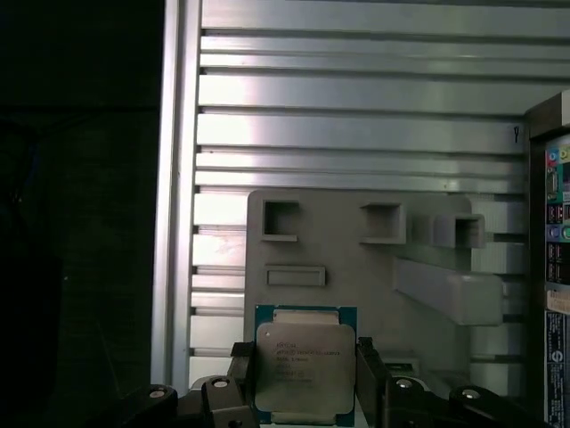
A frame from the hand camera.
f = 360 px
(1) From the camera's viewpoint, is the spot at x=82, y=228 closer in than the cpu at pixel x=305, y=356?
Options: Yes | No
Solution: No
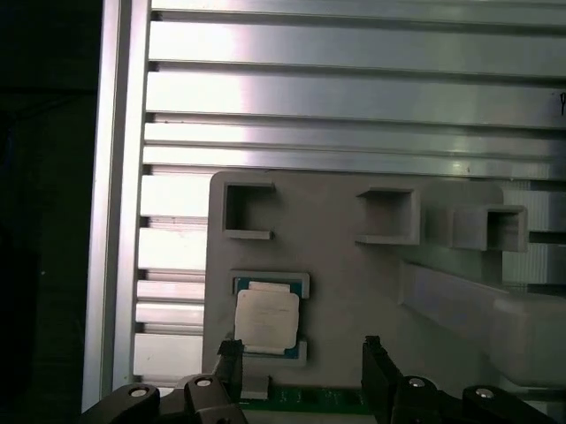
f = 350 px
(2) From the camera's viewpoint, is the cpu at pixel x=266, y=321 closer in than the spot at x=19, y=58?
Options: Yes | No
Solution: Yes
